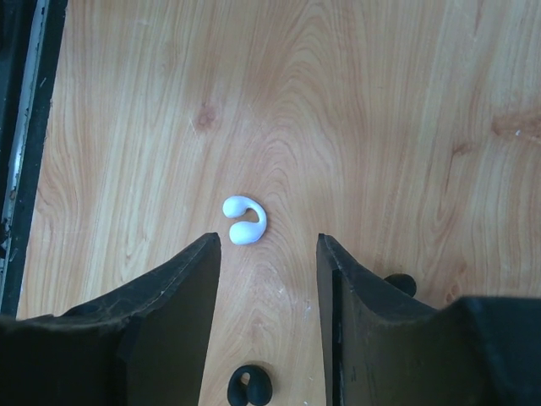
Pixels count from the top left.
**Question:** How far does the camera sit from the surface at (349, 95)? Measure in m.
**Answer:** approximately 0.195 m

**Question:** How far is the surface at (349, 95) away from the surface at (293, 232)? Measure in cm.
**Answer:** approximately 8.1 cm

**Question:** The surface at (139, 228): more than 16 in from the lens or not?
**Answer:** no

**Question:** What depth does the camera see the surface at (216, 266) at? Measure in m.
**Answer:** approximately 0.150 m

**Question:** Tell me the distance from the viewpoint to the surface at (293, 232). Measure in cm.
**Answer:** approximately 20.4 cm

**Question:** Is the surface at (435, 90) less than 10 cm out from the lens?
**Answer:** no

